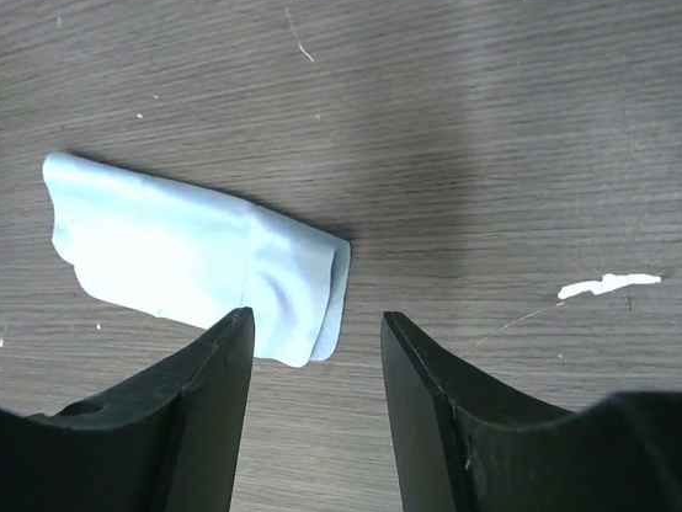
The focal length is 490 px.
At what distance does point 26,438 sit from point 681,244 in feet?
0.585

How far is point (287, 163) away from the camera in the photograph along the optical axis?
0.186m

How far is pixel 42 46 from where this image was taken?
202 mm

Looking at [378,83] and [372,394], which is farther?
[372,394]

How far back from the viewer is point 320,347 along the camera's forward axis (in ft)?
0.670

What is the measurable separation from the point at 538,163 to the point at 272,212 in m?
0.098

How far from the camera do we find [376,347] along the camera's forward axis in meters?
0.199

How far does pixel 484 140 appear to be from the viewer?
163 mm

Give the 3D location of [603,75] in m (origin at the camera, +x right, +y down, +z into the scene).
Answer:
(0.079, -0.054, 0.148)

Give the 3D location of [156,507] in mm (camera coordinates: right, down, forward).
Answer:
(-25, 35, 65)

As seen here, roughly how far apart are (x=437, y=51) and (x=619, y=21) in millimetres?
52

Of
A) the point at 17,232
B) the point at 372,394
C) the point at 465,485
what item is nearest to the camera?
the point at 465,485

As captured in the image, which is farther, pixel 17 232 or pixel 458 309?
pixel 17 232

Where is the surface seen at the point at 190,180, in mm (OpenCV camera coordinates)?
(-63, -32, 201)

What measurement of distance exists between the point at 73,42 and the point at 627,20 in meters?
0.203

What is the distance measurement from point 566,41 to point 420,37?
0.145 ft

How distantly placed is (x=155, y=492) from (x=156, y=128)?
0.547 ft

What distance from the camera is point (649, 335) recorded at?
6.54 inches

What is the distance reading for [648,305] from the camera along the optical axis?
164 millimetres

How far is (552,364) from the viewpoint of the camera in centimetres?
17.9

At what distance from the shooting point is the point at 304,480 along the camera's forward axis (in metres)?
0.233

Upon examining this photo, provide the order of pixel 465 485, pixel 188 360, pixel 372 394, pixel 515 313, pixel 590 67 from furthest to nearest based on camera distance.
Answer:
pixel 372 394 > pixel 515 313 > pixel 590 67 > pixel 188 360 > pixel 465 485

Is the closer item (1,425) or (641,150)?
(1,425)
